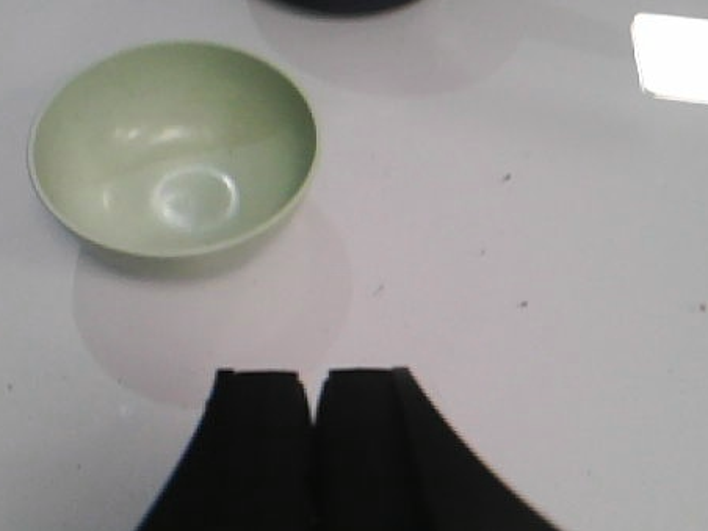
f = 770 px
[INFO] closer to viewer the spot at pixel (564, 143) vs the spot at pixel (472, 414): The spot at pixel (472, 414)
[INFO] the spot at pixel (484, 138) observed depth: 18 inches
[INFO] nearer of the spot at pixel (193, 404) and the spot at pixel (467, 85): The spot at pixel (193, 404)
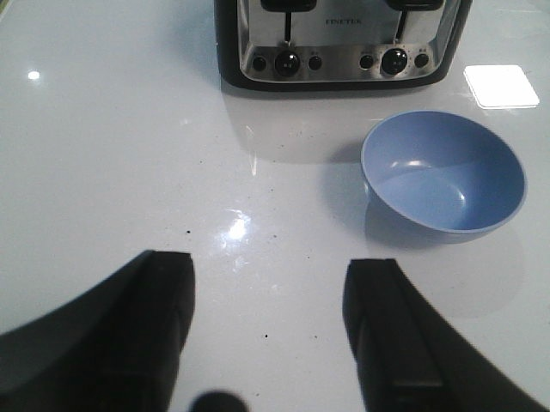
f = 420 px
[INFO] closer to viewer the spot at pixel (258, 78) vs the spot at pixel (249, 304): The spot at pixel (249, 304)
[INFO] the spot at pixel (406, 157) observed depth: 16 inches
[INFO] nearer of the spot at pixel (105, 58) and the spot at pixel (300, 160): The spot at pixel (300, 160)
